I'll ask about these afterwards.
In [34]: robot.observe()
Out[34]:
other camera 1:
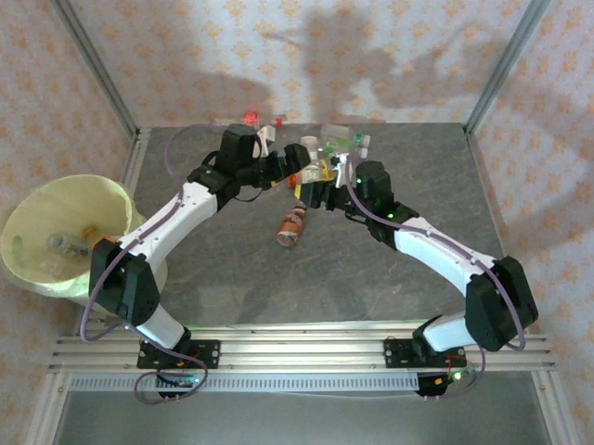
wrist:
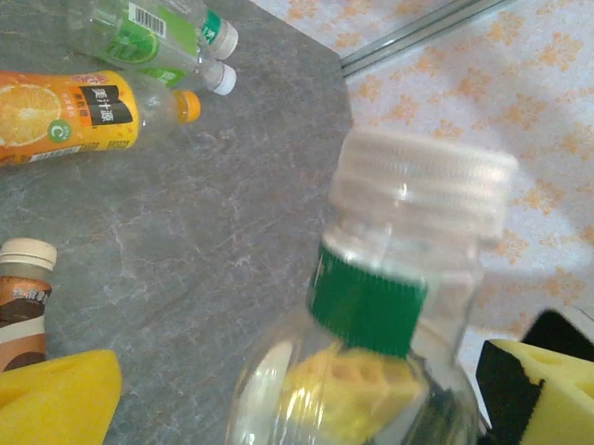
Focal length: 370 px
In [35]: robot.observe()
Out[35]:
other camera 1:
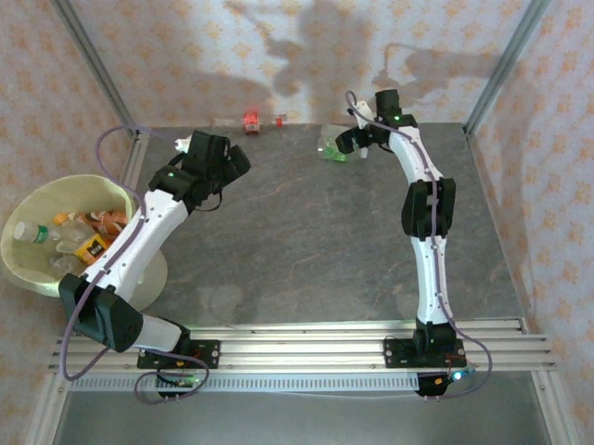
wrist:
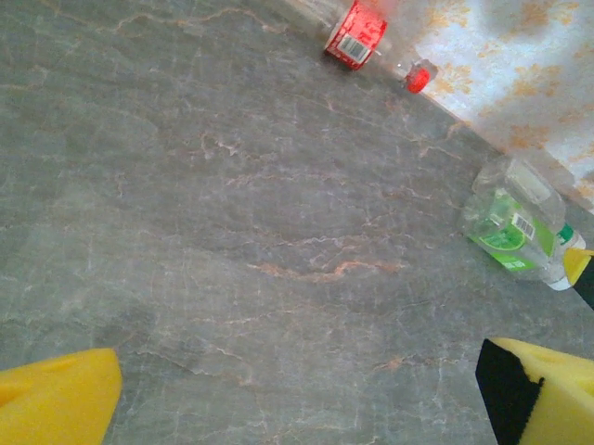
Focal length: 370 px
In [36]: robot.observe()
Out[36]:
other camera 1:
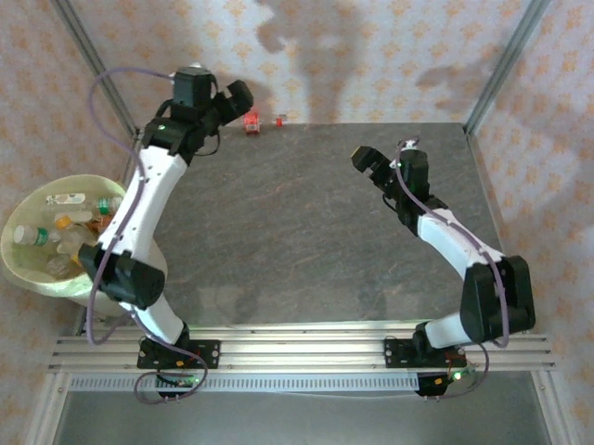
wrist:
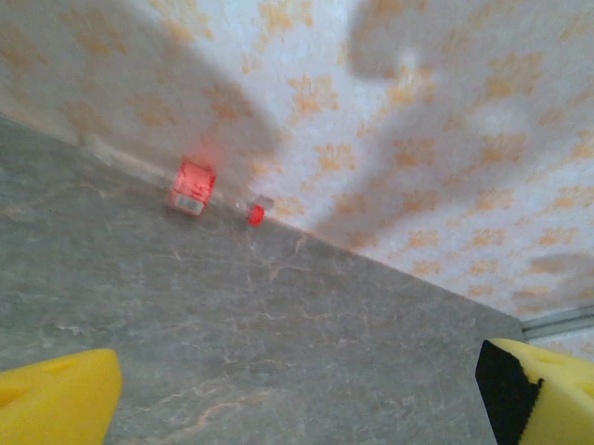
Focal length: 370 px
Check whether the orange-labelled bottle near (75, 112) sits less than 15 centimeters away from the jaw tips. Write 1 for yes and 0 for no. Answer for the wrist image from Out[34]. 0
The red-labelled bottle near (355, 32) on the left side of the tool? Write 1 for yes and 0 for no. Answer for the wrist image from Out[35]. 0
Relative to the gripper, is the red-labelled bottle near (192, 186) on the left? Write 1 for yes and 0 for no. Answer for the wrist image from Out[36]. 1
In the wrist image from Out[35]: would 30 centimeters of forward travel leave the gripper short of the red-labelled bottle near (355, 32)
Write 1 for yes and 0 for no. 1
